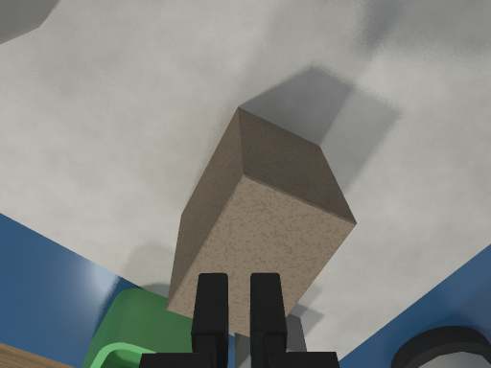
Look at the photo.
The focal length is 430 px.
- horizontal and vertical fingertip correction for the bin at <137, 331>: left: 7.1 cm, down: 13.7 cm
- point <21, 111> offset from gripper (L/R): left: 13.2 cm
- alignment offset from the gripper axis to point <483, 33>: right: 14.3 cm, up: 5.5 cm
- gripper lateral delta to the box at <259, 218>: right: 0.9 cm
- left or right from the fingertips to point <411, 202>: right
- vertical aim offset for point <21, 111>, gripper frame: up: 1.1 cm
